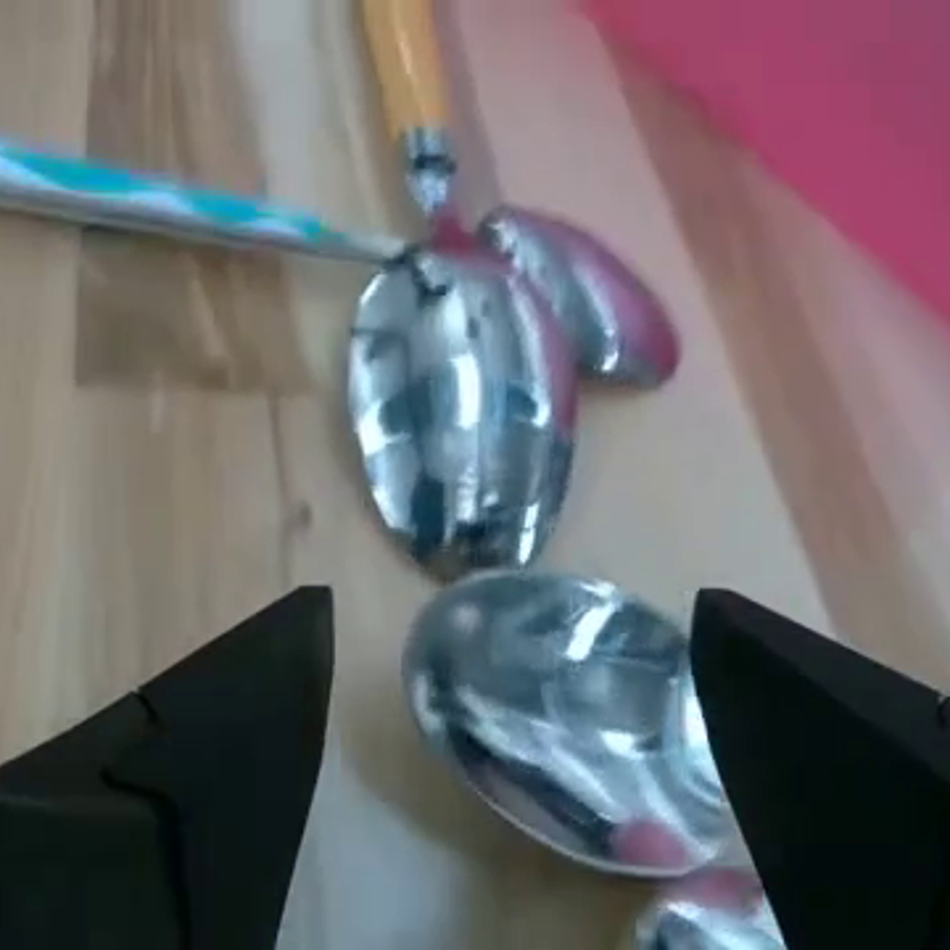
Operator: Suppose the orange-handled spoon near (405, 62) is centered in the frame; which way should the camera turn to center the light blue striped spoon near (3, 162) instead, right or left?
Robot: left
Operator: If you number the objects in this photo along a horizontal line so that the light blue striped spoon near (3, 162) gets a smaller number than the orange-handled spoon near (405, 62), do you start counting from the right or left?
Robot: left
